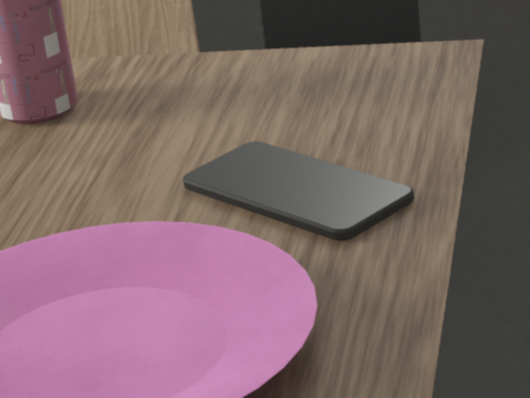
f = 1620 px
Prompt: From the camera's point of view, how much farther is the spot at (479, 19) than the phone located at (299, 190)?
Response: That's about 2659 mm.

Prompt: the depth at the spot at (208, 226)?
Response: Around 1030 mm.

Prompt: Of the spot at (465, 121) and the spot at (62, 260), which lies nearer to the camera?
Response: Going with the spot at (62, 260).

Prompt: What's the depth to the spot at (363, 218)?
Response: Roughly 1046 mm from the viewpoint.

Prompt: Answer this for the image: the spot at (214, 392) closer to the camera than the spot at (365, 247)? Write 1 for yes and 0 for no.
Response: 1

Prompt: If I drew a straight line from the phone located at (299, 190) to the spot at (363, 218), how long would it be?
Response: About 66 mm.

